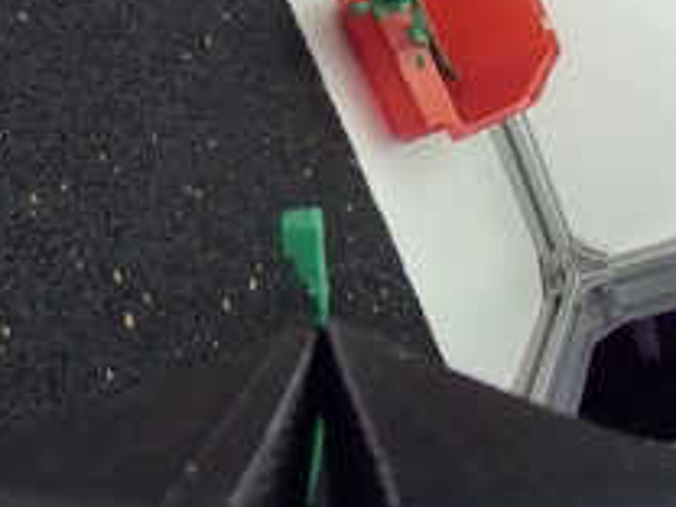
I'd like to know which is nearer the camera: the surface at (593, 89) or the surface at (255, 92).
Answer:
the surface at (255, 92)
what depth is the surface at (388, 27) at
In inches, please.
Answer:
about 20.8 in
Work out how far the surface at (255, 92) is from the surface at (599, 281). In inches, please.
Answer:
about 22.4 in
please estimate depth for the surface at (82, 203)
In inches, please.
Answer:
about 12.1 in
the depth at the surface at (599, 281)? In inches, please.
Answer:
about 33.5 in
I'd like the distance from the camera to the surface at (219, 281). In inches, please.
Answer:
about 14.7 in
